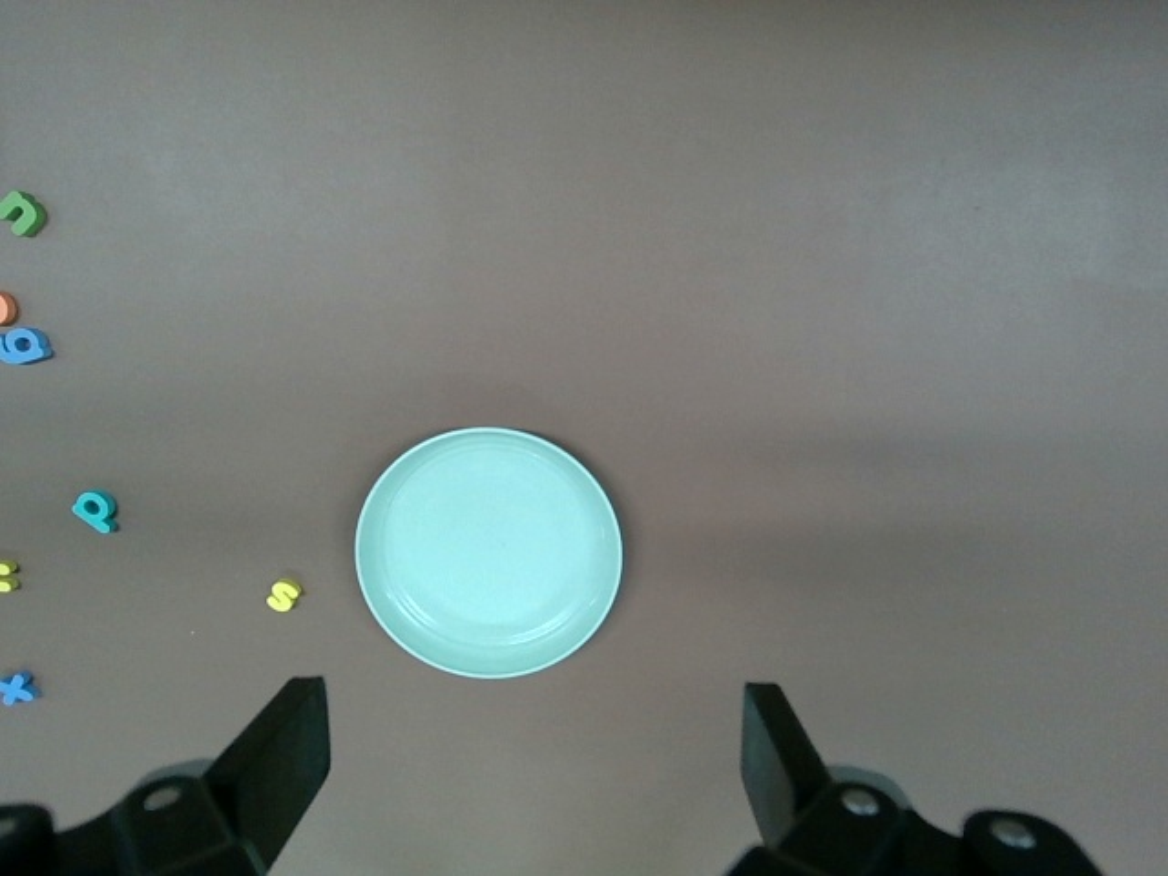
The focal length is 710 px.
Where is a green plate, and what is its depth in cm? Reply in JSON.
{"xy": [491, 552], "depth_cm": 54.4}
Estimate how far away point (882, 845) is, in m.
0.095
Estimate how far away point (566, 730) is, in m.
0.584
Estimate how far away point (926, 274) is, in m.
0.504
